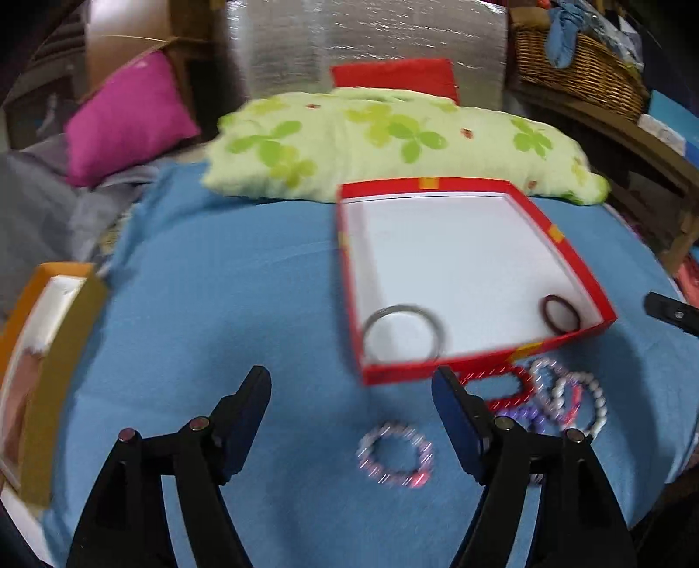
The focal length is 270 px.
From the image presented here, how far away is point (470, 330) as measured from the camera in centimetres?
20.7

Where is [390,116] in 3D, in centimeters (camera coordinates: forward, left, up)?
(33.5, -6.3, 27.8)

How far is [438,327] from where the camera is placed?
8.35 inches

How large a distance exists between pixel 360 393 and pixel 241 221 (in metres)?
0.30

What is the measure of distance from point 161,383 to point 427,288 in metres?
0.26

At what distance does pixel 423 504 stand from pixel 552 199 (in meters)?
0.53

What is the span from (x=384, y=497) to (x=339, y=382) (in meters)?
0.09

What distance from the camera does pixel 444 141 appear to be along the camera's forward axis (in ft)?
1.09

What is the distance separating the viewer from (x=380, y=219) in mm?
318

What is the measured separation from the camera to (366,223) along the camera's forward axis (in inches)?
12.38

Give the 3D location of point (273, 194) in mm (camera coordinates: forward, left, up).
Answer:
(365, 113, 157)

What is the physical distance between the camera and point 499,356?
16.7 cm

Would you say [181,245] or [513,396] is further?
[181,245]

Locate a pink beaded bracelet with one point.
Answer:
(396, 455)

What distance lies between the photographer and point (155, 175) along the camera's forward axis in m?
0.43

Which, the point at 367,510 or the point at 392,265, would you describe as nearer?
the point at 367,510

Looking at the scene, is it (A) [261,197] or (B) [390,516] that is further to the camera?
(A) [261,197]

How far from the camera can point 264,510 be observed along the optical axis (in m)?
0.13
